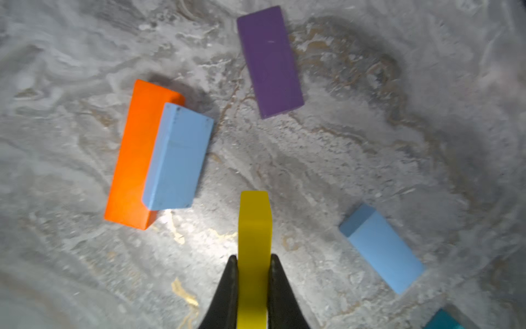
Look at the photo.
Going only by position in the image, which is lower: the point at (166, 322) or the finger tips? The point at (166, 322).
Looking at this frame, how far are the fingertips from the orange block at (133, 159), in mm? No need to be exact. 98
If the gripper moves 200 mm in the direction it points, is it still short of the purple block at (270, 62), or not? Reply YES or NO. NO.
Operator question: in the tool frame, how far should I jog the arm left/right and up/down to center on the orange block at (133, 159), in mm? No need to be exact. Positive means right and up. [-80, +36]
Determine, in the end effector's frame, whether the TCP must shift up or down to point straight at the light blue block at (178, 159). up
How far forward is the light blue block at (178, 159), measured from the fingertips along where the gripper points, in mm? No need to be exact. 41
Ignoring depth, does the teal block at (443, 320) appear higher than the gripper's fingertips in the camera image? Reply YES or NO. NO.
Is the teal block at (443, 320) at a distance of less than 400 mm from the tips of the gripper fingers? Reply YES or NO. YES.
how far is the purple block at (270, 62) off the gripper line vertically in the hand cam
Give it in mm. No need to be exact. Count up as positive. +88
